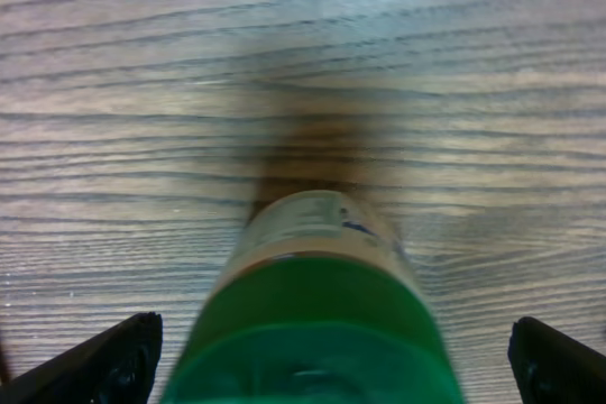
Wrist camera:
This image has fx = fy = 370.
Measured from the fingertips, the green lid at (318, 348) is 32 mm away.
